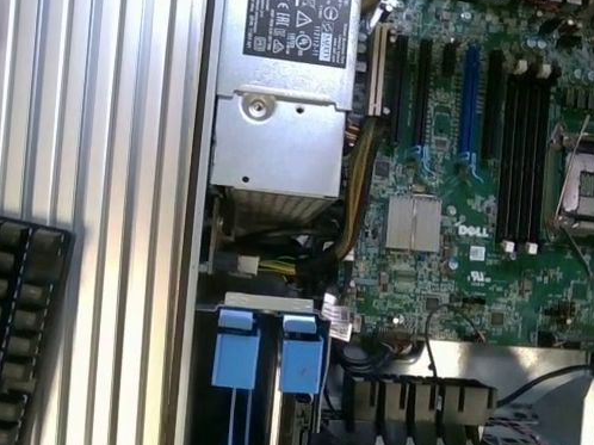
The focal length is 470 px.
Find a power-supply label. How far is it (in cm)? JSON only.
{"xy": [296, 17], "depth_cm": 22.4}
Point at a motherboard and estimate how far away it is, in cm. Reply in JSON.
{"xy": [480, 251], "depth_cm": 38.6}
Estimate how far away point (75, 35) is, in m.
0.372
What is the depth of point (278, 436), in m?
0.240
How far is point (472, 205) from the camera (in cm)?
38.6
